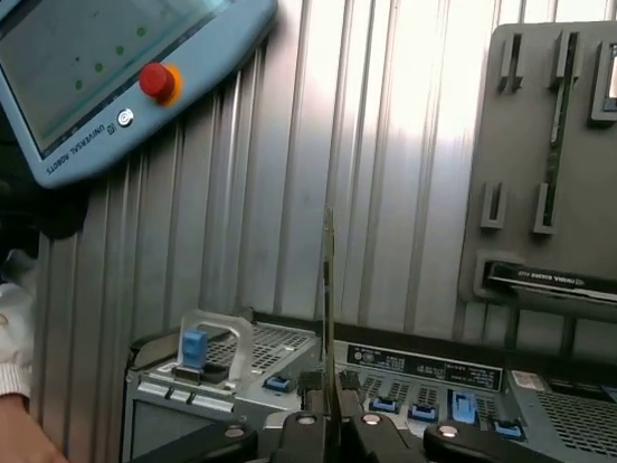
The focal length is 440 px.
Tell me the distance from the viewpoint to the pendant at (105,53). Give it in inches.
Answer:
16.8
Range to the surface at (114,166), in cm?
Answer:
45.8
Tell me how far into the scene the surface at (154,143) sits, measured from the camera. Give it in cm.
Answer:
44.5
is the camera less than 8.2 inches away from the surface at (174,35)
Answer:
No
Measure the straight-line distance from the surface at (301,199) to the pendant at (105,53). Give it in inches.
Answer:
9.5
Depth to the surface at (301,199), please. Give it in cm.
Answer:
39.9
